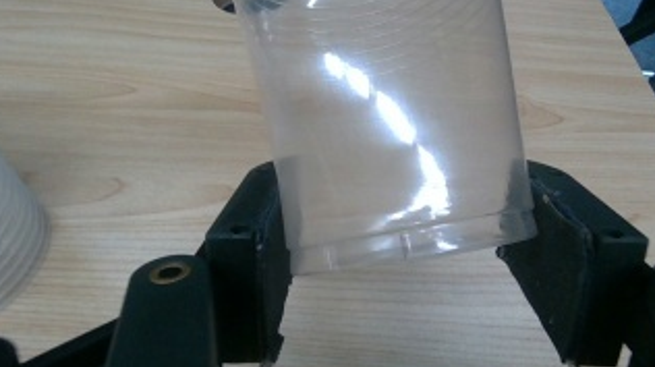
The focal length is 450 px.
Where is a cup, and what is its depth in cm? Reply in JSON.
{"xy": [369, 3], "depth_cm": 7.5}
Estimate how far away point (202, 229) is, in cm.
18.8
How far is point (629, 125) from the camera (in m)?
0.241
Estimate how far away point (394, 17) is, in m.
0.075
